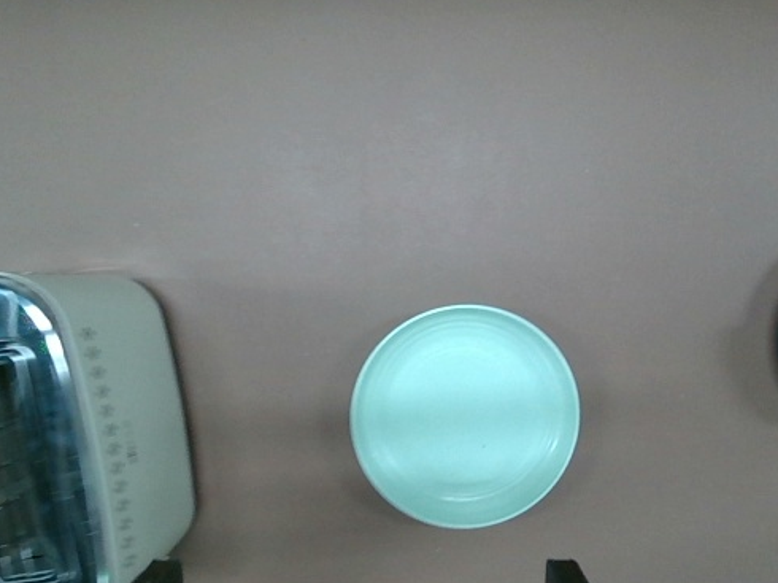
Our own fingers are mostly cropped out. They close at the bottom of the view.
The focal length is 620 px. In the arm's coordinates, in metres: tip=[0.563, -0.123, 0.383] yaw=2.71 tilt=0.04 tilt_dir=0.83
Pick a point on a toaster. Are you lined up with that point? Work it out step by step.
Toaster: at (42, 469)
Going straight down, the gripper lands at: (399, 356)
Gap right in the image: about -0.221 m
Gap up in the image: about -0.040 m
Image right, in the arm's axes = (cos(yaw), sin(yaw)) = (cos(2.71), sin(2.71)) = (-0.908, 0.418)
Image up, in the arm's axes = (-sin(yaw), cos(yaw)) = (-0.418, -0.908)
Move = gap right * image right + gap up * image up = -0.221 * (-0.908, 0.418) + (-0.040) * (-0.418, -0.908) = (0.217, -0.056) m
Target = tip + move = (0.563, -0.123) + (0.217, -0.056) = (0.780, -0.179) m
Length of the move = sqrt(0.217^2 + (-0.056)^2) = 0.224 m
Lined up (within 0.02 m)? 0.224 >= 0.02, so no
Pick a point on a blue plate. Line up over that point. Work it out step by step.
Blue plate: at (466, 404)
Going straight down, the gripper lands at: (399, 356)
Gap right in the image: about 0.058 m
Gap up in the image: about -0.045 m
Image right, in the arm's axes = (cos(yaw), sin(yaw)) = (cos(2.71), sin(2.71)) = (-0.908, 0.418)
Image up, in the arm's axes = (-sin(yaw), cos(yaw)) = (-0.418, -0.908)
Move = gap right * image right + gap up * image up = 0.058 * (-0.908, 0.418) + (-0.045) * (-0.418, -0.908) = (-0.034, 0.065) m
Target = tip + move = (0.563, -0.123) + (-0.034, 0.065) = (0.529, -0.058) m
Length of the move = sqrt((-0.034)^2 + 0.065^2) = 0.073 m
Lined up already (within 0.02 m)? 0.073 >= 0.02, so no
